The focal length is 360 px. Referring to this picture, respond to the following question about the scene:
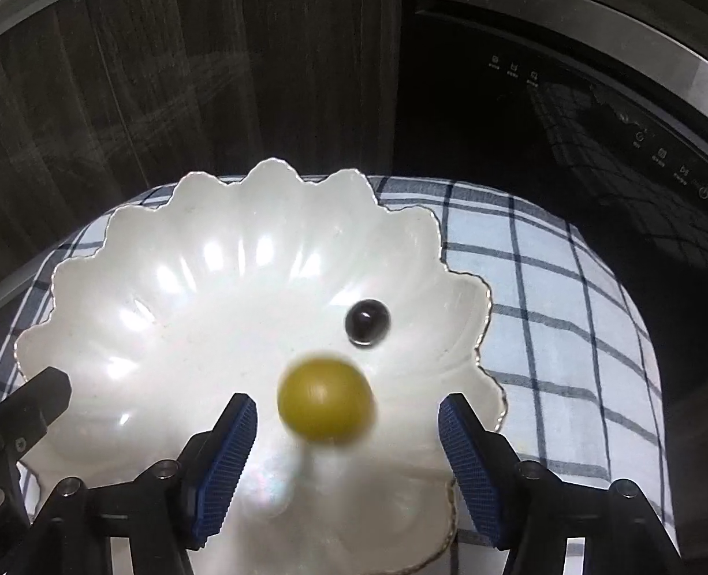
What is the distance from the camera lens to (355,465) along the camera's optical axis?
17.5 cm

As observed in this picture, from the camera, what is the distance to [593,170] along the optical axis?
1.009ft

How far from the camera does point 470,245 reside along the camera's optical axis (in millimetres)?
283

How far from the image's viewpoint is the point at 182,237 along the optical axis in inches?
9.67

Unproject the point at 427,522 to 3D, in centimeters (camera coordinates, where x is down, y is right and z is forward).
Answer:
(9.3, 3.0, 11.7)

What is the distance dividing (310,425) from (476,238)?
0.673ft

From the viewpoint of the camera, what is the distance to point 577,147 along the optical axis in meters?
0.311

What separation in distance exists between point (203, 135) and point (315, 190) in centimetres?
29.1

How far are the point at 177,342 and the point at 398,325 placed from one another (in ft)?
0.500

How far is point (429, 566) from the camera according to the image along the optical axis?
0.144 metres

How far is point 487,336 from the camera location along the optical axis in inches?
9.15

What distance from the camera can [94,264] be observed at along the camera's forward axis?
8.24 inches

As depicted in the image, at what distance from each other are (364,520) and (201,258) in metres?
0.211

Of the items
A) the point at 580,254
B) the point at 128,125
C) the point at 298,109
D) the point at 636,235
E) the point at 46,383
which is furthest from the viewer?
the point at 298,109

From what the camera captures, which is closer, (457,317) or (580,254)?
(457,317)

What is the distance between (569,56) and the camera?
10.08 inches

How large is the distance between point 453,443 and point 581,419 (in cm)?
15.1

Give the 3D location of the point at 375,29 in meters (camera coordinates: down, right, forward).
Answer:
(-0.400, 0.034, 0.445)

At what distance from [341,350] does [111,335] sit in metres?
0.168

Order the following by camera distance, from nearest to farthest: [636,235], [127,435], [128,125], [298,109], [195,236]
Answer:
[127,435] → [195,236] → [636,235] → [128,125] → [298,109]

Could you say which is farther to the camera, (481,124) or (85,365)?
(481,124)

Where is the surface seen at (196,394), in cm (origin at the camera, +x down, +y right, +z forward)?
(6.7, -10.1, 20.4)
